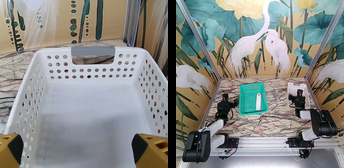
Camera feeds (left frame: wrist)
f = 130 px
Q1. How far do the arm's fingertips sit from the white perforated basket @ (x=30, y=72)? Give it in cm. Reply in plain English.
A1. Distance is 13.1 centimeters.

